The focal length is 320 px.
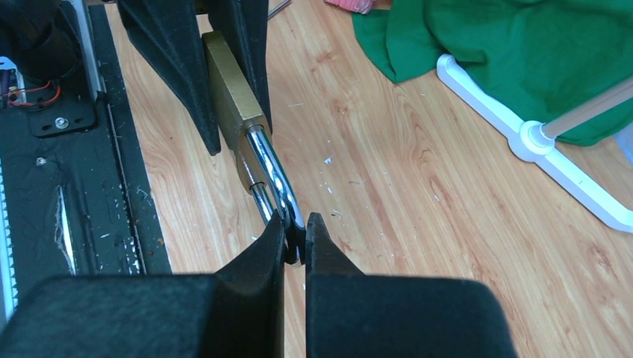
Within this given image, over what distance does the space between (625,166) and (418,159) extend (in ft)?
1.181

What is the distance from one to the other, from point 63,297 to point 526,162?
22.68 inches

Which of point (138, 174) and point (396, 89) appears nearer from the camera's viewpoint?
point (138, 174)

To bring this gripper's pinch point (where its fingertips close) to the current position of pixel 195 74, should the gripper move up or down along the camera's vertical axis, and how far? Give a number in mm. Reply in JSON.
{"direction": "up", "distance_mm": 62}

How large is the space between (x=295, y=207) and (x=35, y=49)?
0.399 m

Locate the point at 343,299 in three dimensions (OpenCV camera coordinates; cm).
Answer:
(0.3, 1.2, 3.2)

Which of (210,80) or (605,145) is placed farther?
(605,145)

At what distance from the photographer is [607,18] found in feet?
1.259

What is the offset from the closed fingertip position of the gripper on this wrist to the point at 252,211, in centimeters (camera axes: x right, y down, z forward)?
(-7.0, 2.3, 25.2)

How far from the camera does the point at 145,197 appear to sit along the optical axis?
1.274ft

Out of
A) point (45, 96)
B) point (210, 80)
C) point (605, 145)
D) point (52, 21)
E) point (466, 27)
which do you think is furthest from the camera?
point (605, 145)

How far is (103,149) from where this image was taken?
0.394m

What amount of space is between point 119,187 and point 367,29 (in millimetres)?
420

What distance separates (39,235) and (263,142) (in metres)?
0.375

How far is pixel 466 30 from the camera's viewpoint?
1.482 feet

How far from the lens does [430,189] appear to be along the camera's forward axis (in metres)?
0.449

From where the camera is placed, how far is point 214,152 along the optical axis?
0.524 ft

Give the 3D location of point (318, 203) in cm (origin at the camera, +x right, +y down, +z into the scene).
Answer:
(0.6, 3.4, 41.8)

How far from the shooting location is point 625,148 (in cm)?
52.3

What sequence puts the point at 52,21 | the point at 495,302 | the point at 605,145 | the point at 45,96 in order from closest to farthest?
the point at 495,302 → the point at 52,21 → the point at 45,96 → the point at 605,145

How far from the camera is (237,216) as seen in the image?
0.396 metres

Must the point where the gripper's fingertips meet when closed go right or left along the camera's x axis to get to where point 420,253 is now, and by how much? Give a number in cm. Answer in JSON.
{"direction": "right", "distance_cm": 14.6}

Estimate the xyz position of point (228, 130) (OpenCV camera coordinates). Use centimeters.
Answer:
(-3.7, -2.0, 14.1)

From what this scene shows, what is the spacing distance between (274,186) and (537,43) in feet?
1.606

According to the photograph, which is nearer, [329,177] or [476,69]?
[329,177]

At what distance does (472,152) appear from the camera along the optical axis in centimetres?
47.8

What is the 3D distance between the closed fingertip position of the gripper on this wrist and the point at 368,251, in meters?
0.281
